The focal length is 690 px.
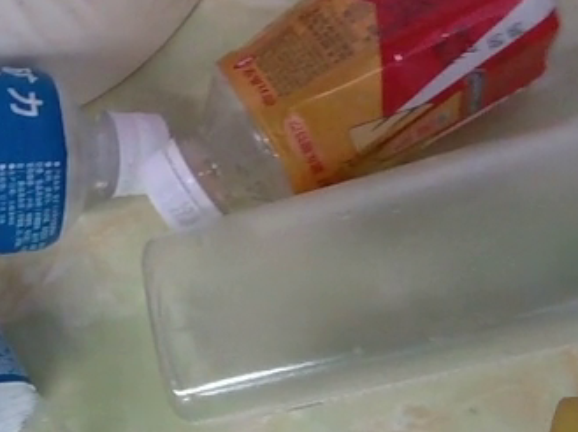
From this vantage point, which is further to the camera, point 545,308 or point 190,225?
point 190,225

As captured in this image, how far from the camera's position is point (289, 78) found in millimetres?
200

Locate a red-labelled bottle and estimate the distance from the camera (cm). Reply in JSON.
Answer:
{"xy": [396, 58], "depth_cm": 19.7}

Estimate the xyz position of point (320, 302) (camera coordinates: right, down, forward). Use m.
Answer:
(0.008, 0.023, 0.186)

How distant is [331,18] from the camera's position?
0.663 ft

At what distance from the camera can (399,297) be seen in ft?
0.60

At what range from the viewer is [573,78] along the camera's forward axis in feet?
0.80

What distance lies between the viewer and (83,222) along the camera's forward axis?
0.26 meters

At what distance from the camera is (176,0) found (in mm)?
262

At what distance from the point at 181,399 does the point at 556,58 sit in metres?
0.17

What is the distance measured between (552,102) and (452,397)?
104 mm

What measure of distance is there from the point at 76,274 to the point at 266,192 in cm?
9.3

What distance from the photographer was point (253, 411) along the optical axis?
0.611 feet

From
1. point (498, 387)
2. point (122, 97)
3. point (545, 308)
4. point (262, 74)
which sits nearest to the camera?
point (545, 308)

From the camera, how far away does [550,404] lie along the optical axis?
0.723ft

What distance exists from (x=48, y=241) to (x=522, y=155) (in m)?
0.15

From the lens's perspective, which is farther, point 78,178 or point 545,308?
point 78,178

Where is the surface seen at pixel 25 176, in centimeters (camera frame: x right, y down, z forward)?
(-8.0, -1.2, 19.9)
